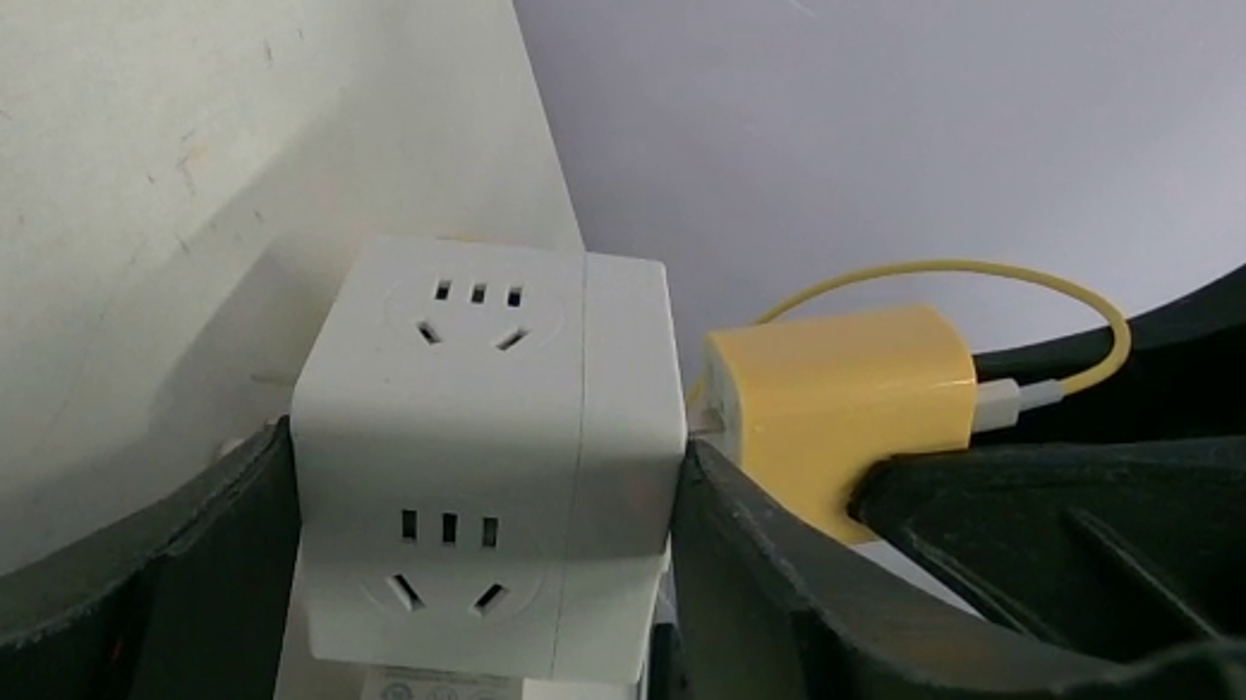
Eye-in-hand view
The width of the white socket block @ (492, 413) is 57 millimeters.
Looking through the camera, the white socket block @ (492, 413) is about 138 millimeters away.
